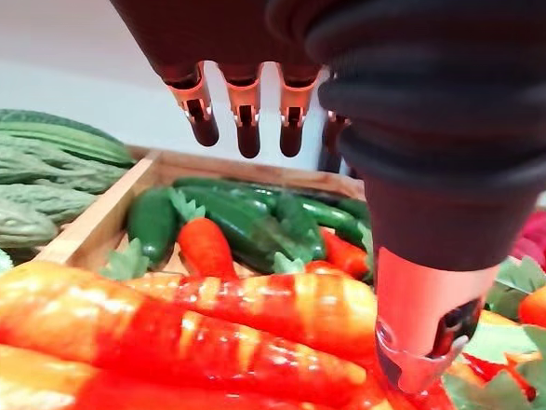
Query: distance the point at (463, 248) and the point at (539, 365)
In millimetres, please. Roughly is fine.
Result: The distance is about 104 millimetres.
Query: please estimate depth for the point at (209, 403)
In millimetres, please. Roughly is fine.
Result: It's roughly 92 millimetres from the lens.
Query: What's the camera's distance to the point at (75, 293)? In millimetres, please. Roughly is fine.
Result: Approximately 105 millimetres.
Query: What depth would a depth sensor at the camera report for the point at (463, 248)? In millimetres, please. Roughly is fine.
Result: Approximately 58 millimetres.
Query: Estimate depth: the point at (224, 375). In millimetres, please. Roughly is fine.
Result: I'd estimate 99 millimetres.
